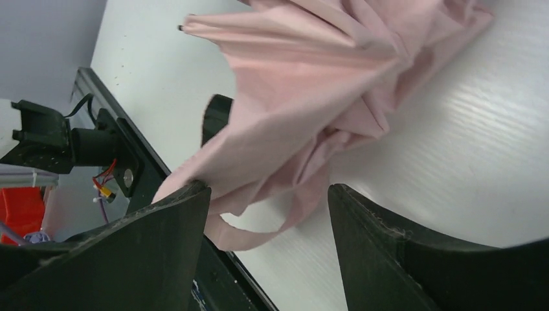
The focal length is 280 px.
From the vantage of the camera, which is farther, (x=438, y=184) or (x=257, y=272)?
(x=257, y=272)

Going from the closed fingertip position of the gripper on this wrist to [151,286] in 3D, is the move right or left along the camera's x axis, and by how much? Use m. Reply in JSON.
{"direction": "left", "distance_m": 0.032}

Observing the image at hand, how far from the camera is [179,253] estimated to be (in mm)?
103

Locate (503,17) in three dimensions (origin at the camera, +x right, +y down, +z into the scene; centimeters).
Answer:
(13.7, -8.1, 16.3)

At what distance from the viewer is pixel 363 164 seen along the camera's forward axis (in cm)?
21.3

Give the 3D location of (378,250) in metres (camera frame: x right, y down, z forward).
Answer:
(0.031, 0.028, 0.082)

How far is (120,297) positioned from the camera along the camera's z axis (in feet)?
0.211

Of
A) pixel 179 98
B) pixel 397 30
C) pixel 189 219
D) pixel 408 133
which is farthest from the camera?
pixel 179 98

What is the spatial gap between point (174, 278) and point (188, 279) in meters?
0.018

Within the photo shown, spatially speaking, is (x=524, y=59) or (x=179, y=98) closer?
(x=524, y=59)

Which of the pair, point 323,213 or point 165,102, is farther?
point 165,102

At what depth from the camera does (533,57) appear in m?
0.154

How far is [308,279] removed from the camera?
0.238 m

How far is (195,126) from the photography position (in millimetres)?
352

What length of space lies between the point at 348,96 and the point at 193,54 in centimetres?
29.1

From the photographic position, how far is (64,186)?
689mm

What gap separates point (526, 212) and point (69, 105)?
82.8 centimetres

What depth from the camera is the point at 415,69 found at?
7.09 inches

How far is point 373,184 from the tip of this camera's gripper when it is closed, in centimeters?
9.7

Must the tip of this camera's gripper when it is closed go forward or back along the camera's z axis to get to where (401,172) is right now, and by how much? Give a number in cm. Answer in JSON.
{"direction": "forward", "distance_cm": 4.6}

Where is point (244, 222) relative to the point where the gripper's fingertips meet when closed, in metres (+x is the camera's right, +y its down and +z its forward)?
(-0.026, 0.052, 0.140)

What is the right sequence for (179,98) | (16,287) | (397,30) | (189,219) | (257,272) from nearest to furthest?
(16,287) < (189,219) < (397,30) < (257,272) < (179,98)

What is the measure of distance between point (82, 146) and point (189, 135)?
7.68 inches

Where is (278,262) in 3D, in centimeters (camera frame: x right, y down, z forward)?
(0.6, 10.1, 26.0)

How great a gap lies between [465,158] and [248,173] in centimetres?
13.5

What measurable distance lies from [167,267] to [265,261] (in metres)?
0.192

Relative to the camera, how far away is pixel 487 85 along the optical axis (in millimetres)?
166
